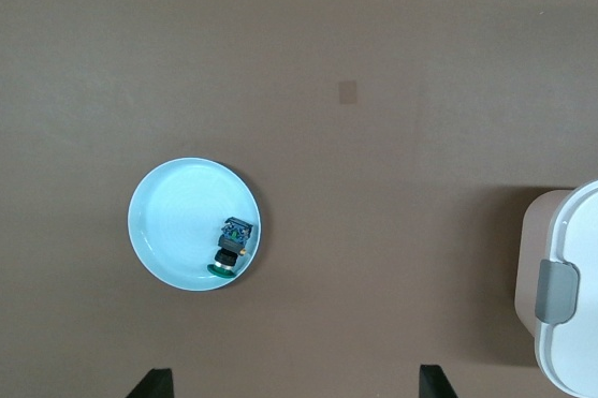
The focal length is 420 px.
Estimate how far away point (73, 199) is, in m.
0.591
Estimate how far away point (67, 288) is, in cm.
60.9
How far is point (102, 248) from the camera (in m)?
0.599
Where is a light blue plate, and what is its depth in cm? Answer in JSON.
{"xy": [183, 202], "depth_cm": 58.0}
